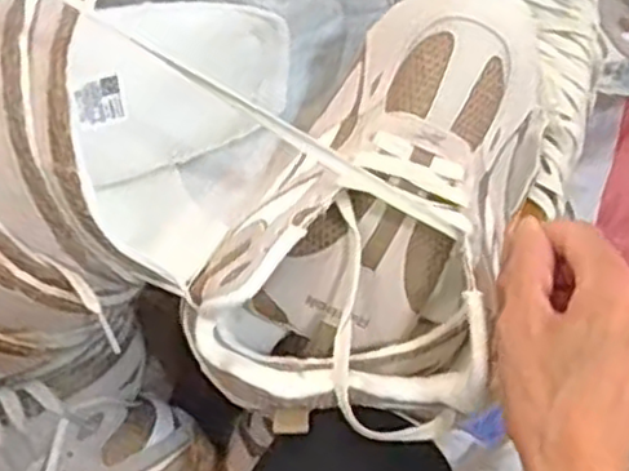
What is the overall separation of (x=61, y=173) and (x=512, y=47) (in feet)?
0.70

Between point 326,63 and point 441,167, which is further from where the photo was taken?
point 326,63

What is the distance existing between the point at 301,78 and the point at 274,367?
0.600 feet

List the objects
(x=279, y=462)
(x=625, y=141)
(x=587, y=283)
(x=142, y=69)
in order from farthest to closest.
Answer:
(x=625, y=141), (x=142, y=69), (x=279, y=462), (x=587, y=283)

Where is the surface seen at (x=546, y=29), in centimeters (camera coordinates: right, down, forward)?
(14.4, -12.8, 53.0)

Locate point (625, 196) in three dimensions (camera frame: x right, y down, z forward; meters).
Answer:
(0.319, -0.040, 0.871)

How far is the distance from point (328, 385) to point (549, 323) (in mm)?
109

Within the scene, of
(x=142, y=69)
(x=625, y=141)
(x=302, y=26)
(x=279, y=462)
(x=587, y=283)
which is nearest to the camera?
(x=587, y=283)

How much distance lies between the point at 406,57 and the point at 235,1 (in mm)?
102

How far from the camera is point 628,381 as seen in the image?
0.34 m

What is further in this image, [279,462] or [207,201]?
[207,201]

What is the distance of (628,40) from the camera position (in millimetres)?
751

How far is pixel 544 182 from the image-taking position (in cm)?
52.5

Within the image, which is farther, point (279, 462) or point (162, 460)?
point (162, 460)

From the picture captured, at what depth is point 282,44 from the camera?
48.2 centimetres

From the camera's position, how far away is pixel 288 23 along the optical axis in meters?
0.49

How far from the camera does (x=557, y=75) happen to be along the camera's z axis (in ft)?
1.72

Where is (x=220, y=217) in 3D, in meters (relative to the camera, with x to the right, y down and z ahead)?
(-0.051, -0.010, 0.479)

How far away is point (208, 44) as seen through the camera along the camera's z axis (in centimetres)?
45.8

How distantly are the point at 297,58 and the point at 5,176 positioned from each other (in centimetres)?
19.3

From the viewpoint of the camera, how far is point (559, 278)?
0.38 metres

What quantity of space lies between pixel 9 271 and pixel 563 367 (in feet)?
0.78

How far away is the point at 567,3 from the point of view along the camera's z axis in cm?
55.0
